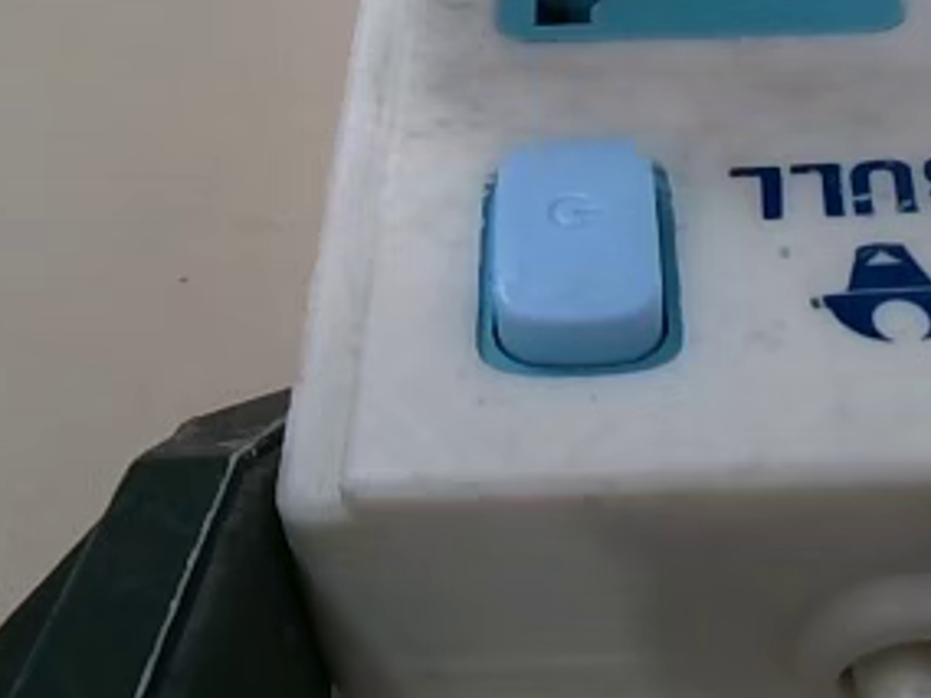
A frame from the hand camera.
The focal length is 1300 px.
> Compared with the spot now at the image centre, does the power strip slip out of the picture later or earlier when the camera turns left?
Earlier
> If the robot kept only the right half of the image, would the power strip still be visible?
Yes
